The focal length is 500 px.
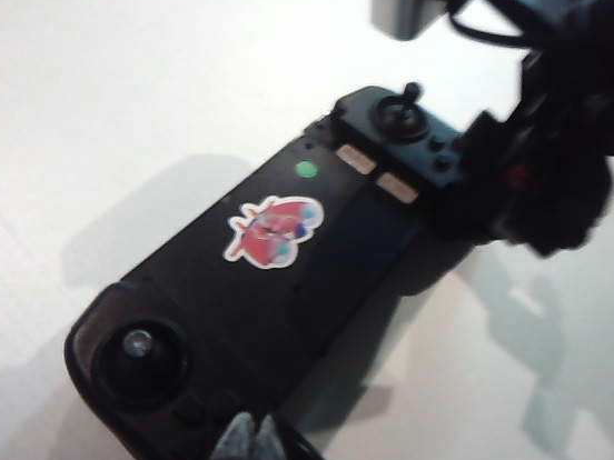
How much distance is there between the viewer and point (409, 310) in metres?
0.252

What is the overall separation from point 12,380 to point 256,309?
3.94 inches

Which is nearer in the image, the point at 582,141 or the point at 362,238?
the point at 582,141

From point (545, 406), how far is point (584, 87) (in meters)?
0.152

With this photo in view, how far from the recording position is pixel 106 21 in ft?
0.977

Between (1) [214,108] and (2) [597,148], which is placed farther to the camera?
(1) [214,108]

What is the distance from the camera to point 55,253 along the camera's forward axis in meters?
0.226

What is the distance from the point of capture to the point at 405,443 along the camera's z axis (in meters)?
0.220

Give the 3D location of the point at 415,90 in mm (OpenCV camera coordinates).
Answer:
(53, -68, 248)

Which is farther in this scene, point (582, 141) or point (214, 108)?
point (214, 108)

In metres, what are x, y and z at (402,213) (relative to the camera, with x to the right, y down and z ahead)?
(0.044, -0.007, 0.235)

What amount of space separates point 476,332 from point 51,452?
0.642 feet

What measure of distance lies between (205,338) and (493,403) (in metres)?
0.144

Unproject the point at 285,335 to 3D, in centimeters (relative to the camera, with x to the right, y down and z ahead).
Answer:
(-0.8, 4.0, 19.2)

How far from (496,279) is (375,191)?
90mm

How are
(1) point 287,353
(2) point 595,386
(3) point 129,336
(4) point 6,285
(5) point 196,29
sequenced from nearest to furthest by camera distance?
(3) point 129,336 → (1) point 287,353 → (4) point 6,285 → (2) point 595,386 → (5) point 196,29

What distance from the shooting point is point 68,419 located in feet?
0.643

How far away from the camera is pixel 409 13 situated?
0.192 metres

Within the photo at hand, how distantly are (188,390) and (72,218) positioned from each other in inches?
4.54

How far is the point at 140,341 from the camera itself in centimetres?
16.4

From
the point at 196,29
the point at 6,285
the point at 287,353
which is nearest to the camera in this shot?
the point at 287,353

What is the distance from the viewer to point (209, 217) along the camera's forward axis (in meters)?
0.215

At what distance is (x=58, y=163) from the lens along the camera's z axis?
0.812 ft
